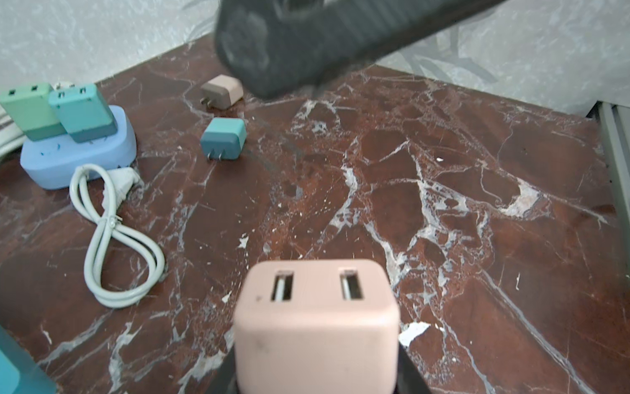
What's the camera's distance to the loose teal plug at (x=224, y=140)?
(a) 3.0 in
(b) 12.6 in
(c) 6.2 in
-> b
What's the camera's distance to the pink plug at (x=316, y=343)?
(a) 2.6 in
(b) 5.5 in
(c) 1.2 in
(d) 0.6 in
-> a
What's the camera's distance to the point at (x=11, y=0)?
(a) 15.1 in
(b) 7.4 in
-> a
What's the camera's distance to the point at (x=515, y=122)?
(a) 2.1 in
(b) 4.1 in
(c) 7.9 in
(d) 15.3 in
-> d
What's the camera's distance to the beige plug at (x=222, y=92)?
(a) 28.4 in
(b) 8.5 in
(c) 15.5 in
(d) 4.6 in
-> c
